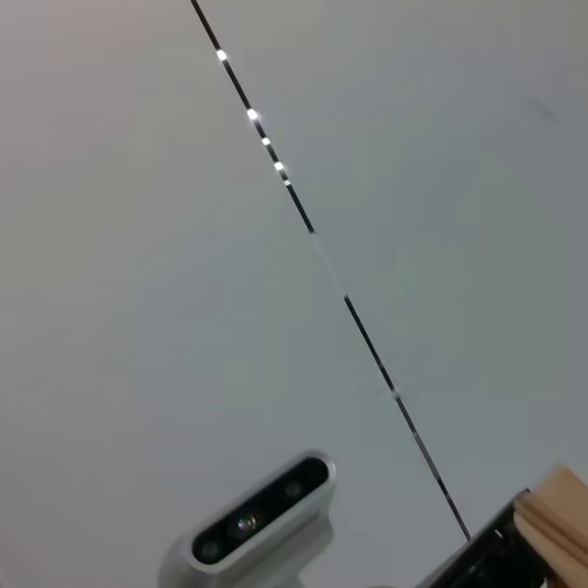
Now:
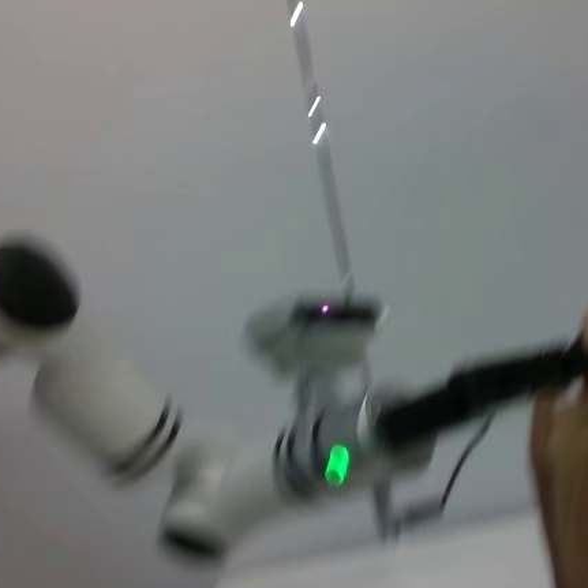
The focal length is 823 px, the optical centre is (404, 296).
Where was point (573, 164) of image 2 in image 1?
out of view
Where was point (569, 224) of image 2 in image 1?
out of view
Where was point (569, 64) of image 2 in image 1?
[557, 3]
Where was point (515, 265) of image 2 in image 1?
[563, 257]
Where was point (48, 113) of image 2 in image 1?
[3, 261]
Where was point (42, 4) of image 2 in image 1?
out of view
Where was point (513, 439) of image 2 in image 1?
out of view
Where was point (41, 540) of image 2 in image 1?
out of view
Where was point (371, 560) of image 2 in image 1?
out of view
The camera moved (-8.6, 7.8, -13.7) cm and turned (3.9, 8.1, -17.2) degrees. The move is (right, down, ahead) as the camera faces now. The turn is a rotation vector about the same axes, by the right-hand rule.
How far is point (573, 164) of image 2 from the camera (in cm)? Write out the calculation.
Match in image 1: out of view, so can't triangulate
Depth by eye ≈ 90.2 cm
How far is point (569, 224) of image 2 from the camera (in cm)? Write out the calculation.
Match in image 1: out of view, so can't triangulate
Depth by eye ≈ 90.7 cm
